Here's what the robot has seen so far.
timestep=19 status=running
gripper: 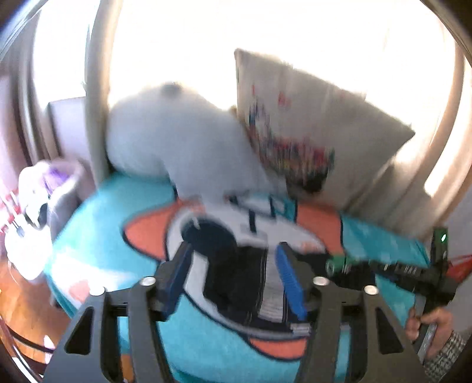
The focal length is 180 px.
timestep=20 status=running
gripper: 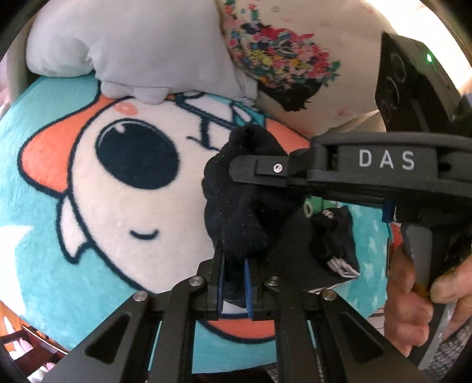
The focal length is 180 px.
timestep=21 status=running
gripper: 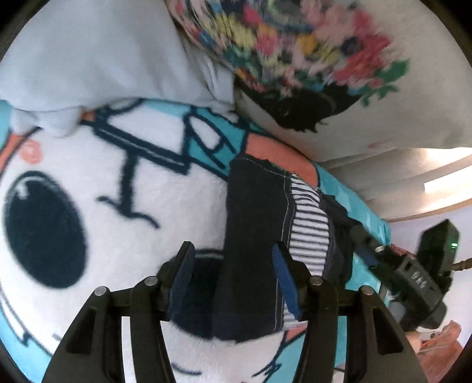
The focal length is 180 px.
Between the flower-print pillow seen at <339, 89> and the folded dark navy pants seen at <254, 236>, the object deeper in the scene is the folded dark navy pants.
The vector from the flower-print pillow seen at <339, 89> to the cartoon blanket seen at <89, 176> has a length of 19.8 centimeters.
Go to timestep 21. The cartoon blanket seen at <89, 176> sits 11.3 centimeters from the camera.
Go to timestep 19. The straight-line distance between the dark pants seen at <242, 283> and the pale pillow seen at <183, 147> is 25.6 centimeters.
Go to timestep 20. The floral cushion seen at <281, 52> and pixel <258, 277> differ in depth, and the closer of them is pixel <258, 277>.
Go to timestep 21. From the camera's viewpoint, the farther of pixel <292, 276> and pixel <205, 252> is pixel <205, 252>.
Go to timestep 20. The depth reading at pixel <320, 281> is 21.8 centimeters.
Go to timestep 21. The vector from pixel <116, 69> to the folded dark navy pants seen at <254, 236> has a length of 17.1 centimeters.
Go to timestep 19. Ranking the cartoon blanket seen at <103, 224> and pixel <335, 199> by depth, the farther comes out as pixel <335, 199>.
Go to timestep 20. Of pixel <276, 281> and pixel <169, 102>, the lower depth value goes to pixel <276, 281>.
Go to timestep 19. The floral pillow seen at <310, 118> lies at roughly 26.4 centimeters from the camera.
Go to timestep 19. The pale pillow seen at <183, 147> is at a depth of 32.1 centimeters.
